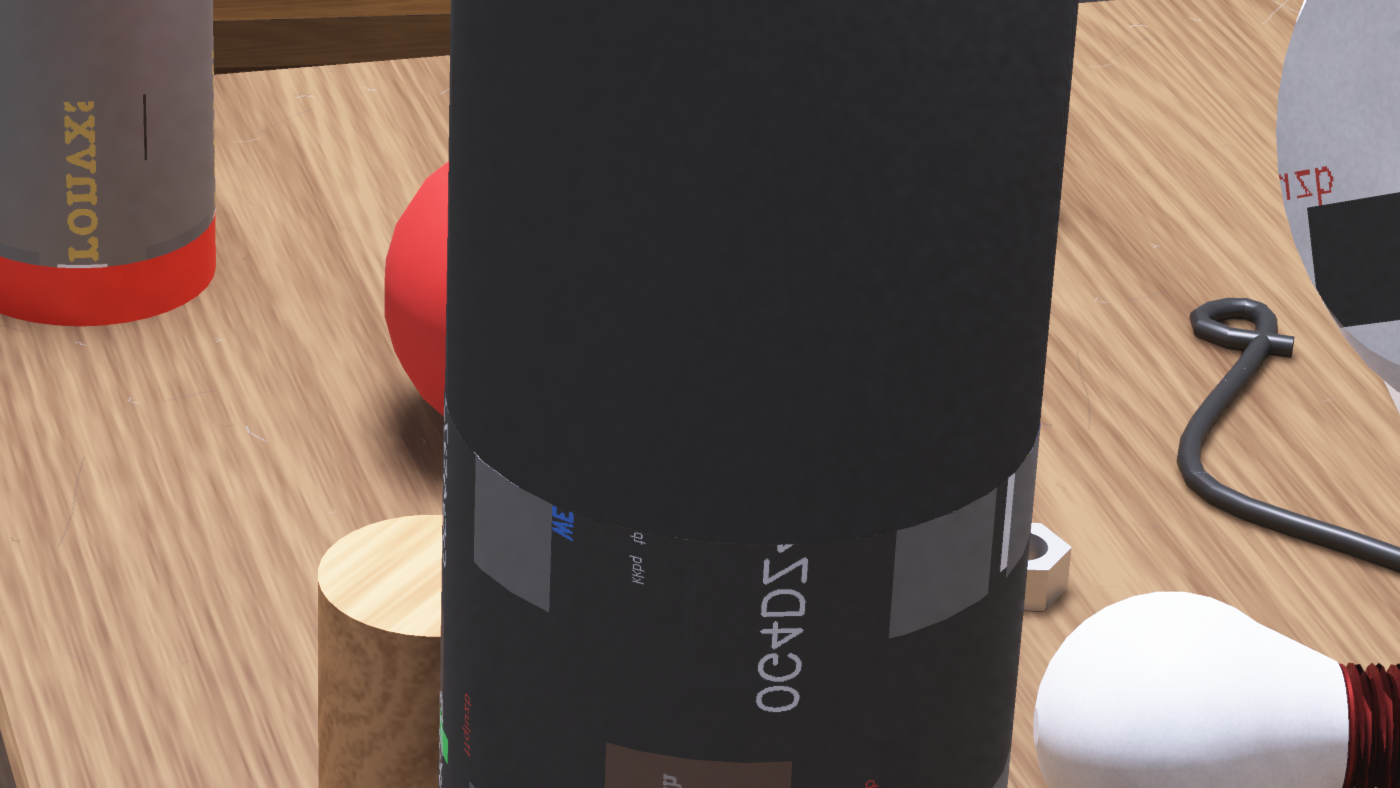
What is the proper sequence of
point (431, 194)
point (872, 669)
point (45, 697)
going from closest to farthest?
point (872, 669) < point (45, 697) < point (431, 194)

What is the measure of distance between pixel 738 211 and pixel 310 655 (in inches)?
12.08

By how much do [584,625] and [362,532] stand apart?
0.124 meters

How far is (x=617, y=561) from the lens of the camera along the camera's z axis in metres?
0.588

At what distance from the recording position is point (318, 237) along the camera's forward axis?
1010 mm

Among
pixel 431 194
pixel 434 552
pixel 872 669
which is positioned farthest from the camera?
pixel 431 194

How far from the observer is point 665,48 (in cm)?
54.9

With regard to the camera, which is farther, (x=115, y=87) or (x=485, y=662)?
(x=115, y=87)

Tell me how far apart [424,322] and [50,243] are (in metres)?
0.111

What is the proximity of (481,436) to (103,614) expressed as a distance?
27.3cm

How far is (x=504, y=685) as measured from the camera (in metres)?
0.611

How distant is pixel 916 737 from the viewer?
0.608 meters

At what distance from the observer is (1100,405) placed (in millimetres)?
951

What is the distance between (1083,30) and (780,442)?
583 mm

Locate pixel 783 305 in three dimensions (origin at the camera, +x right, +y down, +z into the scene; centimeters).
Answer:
(1.1, -1.2, 56.5)

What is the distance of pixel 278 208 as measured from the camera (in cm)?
102.3

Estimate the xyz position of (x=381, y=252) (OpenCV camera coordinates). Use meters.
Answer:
(-0.076, -0.034, 1.004)

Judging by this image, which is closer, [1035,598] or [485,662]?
[485,662]

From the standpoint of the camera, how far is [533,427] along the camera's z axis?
0.587 metres

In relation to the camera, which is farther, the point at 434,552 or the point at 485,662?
the point at 434,552

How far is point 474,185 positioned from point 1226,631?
0.238 meters

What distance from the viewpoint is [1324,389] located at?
3.158 ft

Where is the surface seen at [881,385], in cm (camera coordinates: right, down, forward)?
(2.5, -0.1, 57.5)
